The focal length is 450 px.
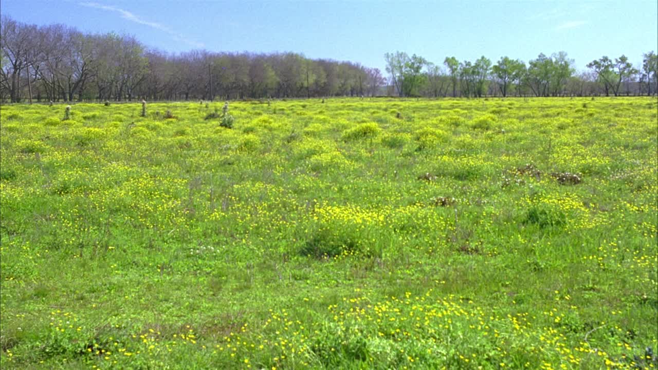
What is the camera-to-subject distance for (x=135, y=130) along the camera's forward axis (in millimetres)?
20562

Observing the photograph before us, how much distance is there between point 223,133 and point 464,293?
16.2m

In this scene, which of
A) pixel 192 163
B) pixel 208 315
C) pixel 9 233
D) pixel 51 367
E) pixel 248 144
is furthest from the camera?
pixel 248 144

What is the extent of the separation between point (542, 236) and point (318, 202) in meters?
4.43

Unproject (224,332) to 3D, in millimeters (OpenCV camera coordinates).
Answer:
(-1139, 1610, 4887)

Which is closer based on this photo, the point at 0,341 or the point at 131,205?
the point at 0,341

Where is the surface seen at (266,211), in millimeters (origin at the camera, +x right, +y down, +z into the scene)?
(-1279, 538, 9109)

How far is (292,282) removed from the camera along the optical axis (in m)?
6.29

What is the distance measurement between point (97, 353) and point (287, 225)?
14.0 ft

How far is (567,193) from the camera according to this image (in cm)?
1027

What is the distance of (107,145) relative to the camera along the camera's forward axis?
1652cm

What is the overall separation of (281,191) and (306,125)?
14450 millimetres

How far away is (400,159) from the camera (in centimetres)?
1428

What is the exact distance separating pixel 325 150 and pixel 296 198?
18.8 feet

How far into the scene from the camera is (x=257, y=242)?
25.2ft

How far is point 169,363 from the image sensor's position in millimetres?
4277

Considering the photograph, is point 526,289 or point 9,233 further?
point 9,233

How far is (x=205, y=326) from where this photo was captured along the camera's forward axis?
5.07m

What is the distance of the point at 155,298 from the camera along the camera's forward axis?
579cm

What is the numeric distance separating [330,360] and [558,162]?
466 inches

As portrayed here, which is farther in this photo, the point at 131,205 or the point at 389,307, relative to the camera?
the point at 131,205

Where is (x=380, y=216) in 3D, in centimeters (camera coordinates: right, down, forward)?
(100, 61, 868)

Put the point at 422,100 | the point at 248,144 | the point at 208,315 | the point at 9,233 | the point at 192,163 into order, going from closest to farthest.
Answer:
the point at 208,315 < the point at 9,233 < the point at 192,163 < the point at 248,144 < the point at 422,100
